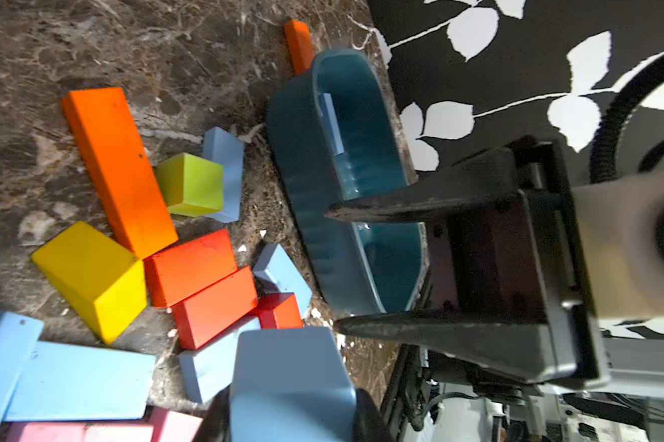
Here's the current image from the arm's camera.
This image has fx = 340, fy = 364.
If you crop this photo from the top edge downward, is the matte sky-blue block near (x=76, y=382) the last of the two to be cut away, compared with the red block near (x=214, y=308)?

Yes

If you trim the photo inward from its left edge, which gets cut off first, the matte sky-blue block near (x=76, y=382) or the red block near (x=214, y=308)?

The matte sky-blue block

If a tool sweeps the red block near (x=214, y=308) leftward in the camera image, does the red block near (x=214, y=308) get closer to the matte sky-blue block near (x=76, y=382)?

Yes

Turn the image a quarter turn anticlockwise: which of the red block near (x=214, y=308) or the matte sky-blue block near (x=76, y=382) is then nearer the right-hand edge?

The matte sky-blue block

